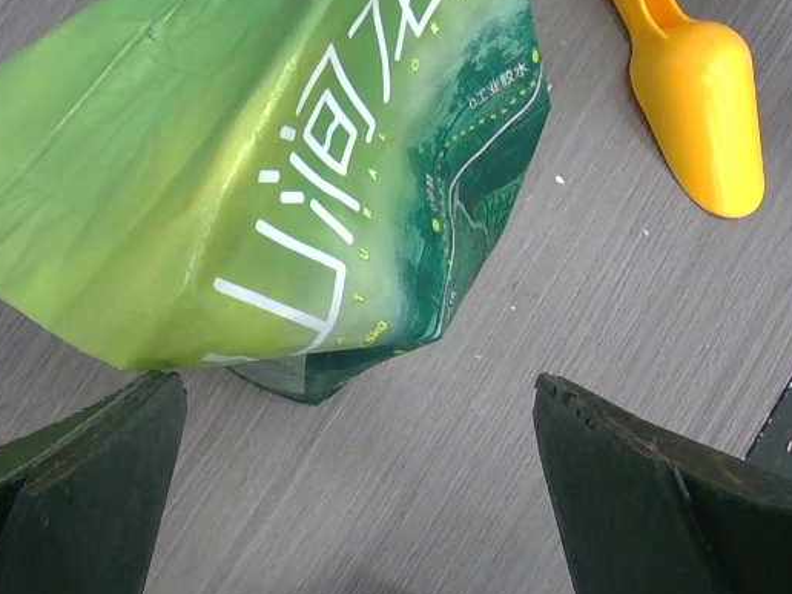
gripper to the green pouch at (258,177): go left or go right? Answer: left
Quick one: fingertip distance to the orange scoop at (693,74), in centimeters? Just the number. Answer: 29.1
How far does the hand have to reach forward to get level with the green pouch at (258,177), in centimeters? Just the number. Answer: 4.2
